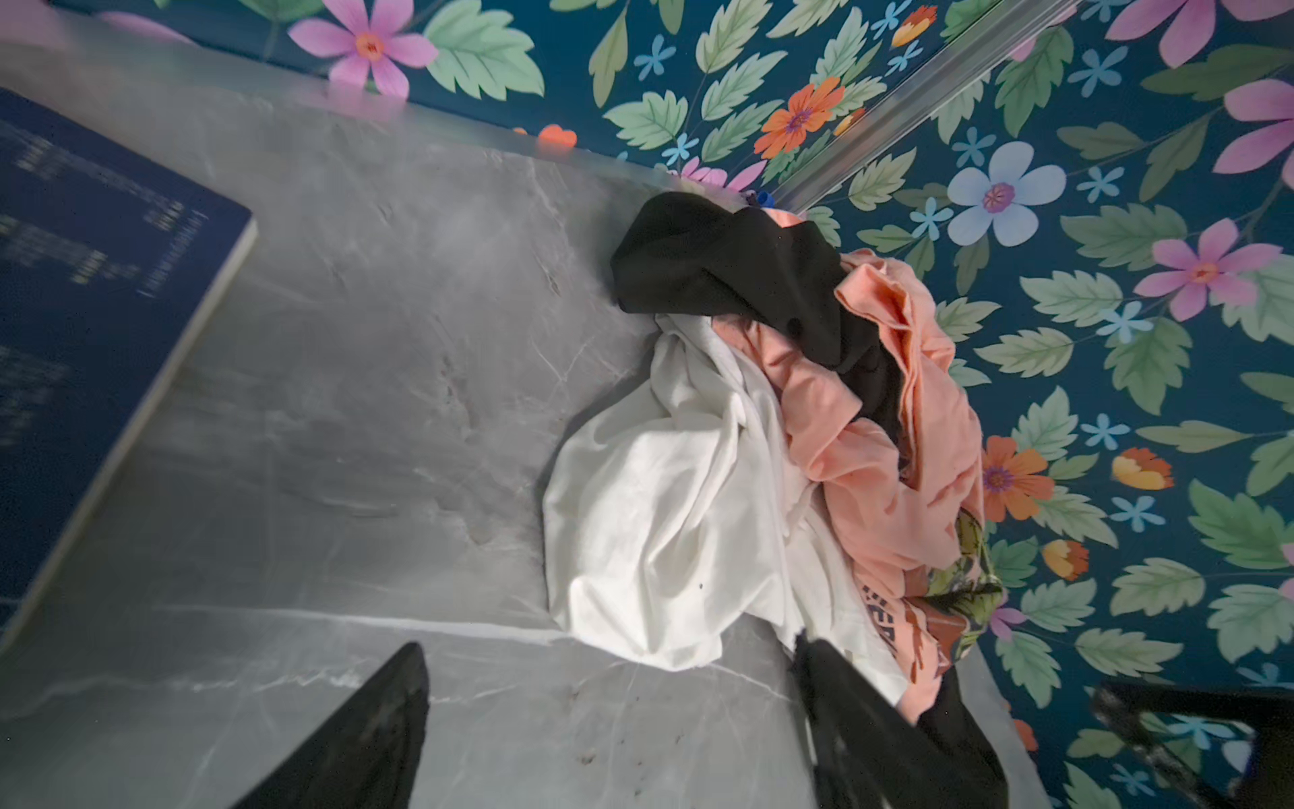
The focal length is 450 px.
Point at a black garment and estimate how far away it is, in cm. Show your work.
Position in the image: (698, 259)
Edges: (632, 224), (884, 348)
Apparent span = √((884 − 632)² + (348 − 224)²) = 281 px
True span ≈ 15.5 cm
Distance from the camera = focal length × true span / apparent span = 450 × 15.5 / 281 = 24.8 cm
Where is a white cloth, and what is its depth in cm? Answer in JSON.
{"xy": [689, 534], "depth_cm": 20.0}
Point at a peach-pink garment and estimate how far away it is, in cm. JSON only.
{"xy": [891, 515], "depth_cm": 22.7}
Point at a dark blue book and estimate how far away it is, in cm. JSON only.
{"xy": [123, 245], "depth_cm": 13.3}
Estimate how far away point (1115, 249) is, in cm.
39.2
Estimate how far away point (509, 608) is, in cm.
17.8
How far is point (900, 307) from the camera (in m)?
0.250
